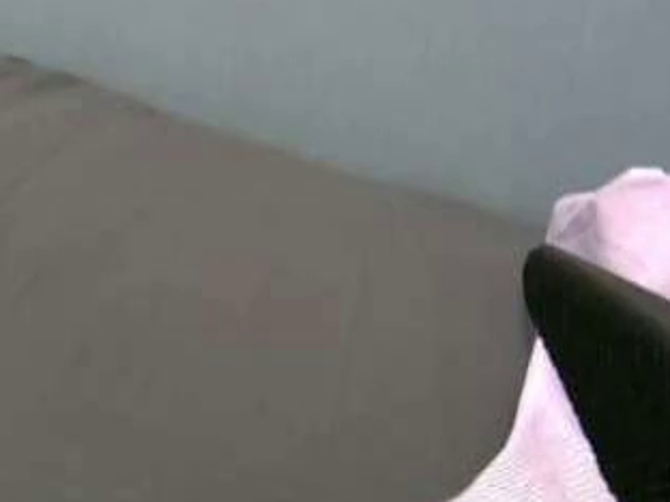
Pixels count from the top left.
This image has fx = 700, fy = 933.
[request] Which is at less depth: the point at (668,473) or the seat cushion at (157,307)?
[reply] The point at (668,473)
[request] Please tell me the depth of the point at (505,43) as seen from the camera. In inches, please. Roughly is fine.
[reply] 29 in
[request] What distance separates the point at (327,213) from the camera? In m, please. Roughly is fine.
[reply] 0.64 m
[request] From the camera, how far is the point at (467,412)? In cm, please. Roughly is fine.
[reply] 47 cm
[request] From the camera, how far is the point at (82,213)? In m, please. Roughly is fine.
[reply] 0.54 m
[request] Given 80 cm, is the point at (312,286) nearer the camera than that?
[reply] Yes
